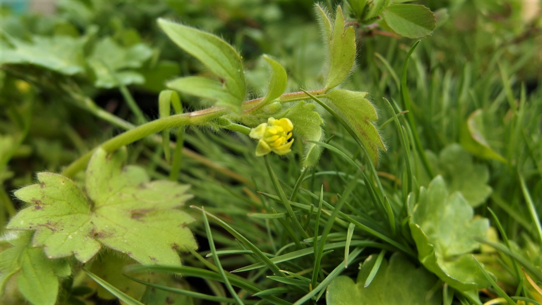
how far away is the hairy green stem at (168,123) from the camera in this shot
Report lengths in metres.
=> 0.074
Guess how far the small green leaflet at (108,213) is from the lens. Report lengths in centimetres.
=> 7.9
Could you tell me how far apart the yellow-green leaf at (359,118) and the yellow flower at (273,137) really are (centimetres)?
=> 1.3
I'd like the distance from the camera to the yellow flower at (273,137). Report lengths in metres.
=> 0.065
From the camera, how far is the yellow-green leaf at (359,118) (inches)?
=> 2.7
